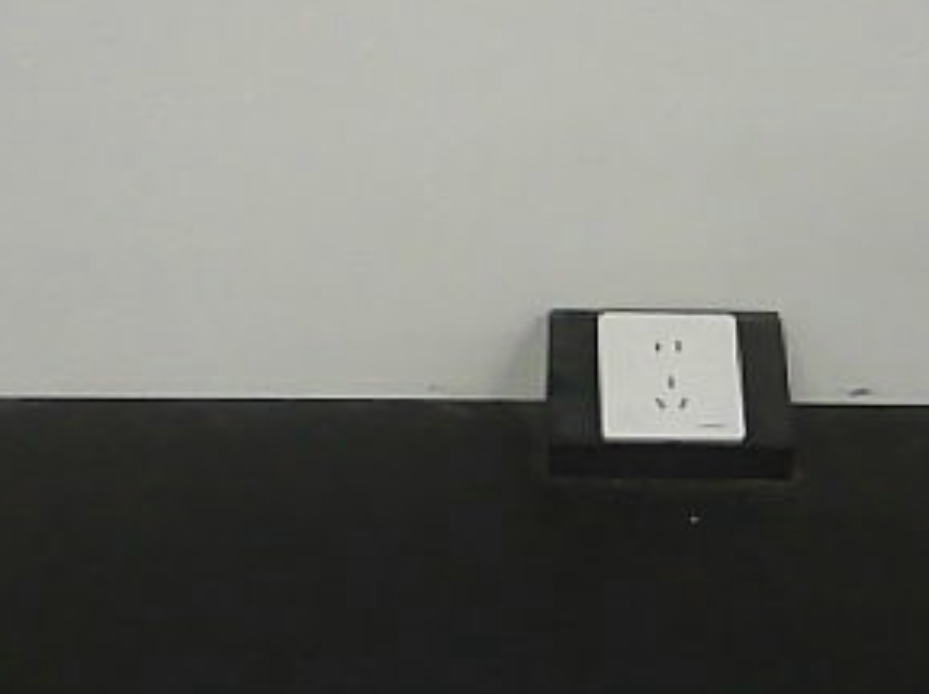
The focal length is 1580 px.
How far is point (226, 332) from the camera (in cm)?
101.1
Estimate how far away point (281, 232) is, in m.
0.983
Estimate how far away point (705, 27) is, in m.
0.920
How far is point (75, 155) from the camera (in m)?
0.959
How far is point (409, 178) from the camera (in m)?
0.966
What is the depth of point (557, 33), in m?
0.926
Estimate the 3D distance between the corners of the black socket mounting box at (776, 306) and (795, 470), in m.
0.109
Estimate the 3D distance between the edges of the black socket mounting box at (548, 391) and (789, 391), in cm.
14.7
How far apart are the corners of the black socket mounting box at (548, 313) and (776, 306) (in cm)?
14.3
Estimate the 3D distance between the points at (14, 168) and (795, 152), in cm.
47.3
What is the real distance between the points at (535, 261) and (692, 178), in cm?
11.1
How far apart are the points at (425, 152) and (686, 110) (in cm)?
15.9
